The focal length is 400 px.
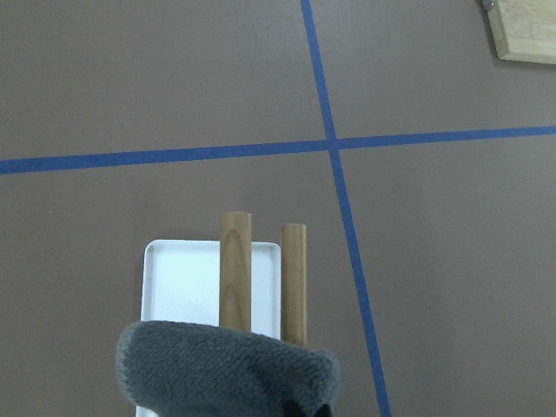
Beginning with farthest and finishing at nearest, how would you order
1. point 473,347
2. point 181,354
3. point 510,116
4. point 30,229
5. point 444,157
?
point 510,116 > point 444,157 > point 473,347 > point 30,229 > point 181,354

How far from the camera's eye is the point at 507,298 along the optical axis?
0.411m

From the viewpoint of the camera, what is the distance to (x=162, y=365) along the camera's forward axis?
6.18 inches

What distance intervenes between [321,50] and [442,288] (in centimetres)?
25.4

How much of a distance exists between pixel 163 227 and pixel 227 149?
0.082 meters

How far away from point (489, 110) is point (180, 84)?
336 millimetres

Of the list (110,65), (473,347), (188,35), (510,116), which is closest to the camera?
(110,65)

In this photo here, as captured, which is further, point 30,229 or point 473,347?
point 473,347

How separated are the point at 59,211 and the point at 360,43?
1.026 feet

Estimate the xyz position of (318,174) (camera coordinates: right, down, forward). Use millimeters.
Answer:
(36, -33, 361)

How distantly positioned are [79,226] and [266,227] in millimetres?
140

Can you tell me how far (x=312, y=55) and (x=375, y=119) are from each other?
0.282 feet

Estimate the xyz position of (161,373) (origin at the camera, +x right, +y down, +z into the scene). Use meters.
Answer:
(-0.045, 0.063, 0.157)

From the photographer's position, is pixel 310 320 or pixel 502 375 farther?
pixel 502 375

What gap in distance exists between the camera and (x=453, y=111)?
0.429 meters

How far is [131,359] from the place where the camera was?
0.530 ft

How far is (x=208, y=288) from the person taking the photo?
30.9cm

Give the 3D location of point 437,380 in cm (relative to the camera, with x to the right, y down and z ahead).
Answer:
(14.4, 15.5, 36.7)

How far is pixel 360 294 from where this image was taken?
354mm

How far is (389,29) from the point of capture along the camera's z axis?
16.45 inches

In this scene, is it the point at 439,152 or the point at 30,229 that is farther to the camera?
the point at 439,152

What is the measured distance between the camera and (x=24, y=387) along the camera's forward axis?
260mm

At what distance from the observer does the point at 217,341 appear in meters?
0.156
